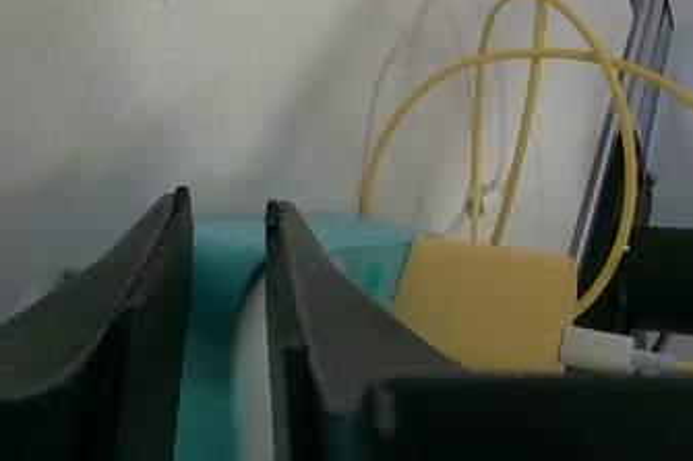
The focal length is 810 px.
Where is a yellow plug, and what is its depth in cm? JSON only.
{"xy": [491, 304], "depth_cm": 19.9}
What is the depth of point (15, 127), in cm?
16.9
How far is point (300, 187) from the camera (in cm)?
25.0
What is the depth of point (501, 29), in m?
0.386
